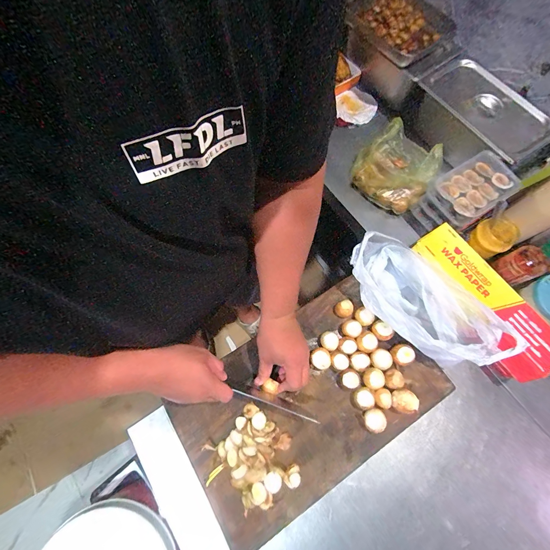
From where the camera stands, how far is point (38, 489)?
3.917 ft

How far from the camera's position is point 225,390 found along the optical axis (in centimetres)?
48.7

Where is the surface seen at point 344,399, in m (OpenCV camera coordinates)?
(0.137, 0.246, 0.570)

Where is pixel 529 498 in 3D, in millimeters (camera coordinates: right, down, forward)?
(481, 423, 546)

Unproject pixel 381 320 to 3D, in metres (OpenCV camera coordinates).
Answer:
(0.217, 0.093, 0.589)

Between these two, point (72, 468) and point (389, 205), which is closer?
point (389, 205)

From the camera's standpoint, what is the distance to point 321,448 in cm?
54.0

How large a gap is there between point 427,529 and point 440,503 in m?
0.051

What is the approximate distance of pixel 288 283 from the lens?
0.501m

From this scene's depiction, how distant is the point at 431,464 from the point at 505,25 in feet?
3.259

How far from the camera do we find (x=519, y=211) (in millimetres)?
590

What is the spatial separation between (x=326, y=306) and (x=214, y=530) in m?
0.472

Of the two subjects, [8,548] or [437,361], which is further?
[8,548]

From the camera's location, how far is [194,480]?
55.7cm

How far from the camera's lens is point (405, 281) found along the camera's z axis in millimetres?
669

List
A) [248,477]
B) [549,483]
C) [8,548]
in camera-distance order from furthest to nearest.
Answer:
[8,548] > [549,483] > [248,477]

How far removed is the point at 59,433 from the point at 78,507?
32.3 centimetres

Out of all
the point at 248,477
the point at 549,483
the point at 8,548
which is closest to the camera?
the point at 248,477

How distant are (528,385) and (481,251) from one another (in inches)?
11.84

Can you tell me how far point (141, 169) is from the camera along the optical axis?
0.195 meters

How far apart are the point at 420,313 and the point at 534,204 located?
0.985 feet

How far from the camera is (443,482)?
55.8cm
